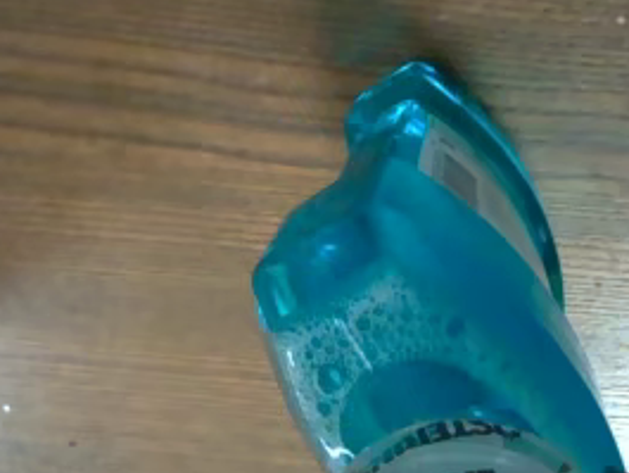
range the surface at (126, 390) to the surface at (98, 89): 9.8 cm
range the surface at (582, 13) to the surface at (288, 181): 9.5 cm
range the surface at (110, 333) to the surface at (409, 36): 13.3 cm
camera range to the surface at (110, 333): 25.6 cm
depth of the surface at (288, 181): 22.9 cm
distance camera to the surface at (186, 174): 23.4 cm
